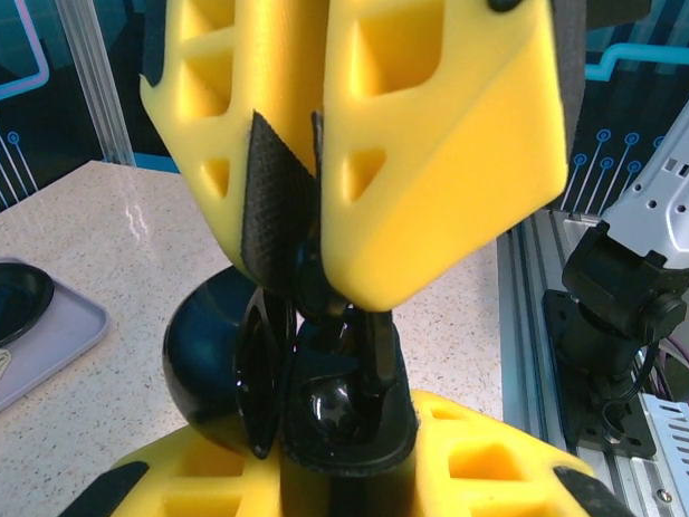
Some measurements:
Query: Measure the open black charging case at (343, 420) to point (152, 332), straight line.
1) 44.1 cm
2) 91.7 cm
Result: 1)
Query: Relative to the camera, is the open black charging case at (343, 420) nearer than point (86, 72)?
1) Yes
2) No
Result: 1)
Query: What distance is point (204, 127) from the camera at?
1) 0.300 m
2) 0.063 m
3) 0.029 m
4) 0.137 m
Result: 2)
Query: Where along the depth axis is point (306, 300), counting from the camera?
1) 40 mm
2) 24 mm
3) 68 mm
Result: 3)
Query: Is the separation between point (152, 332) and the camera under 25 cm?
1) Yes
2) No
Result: 2)
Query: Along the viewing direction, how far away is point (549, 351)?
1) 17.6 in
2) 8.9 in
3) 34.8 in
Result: 1)
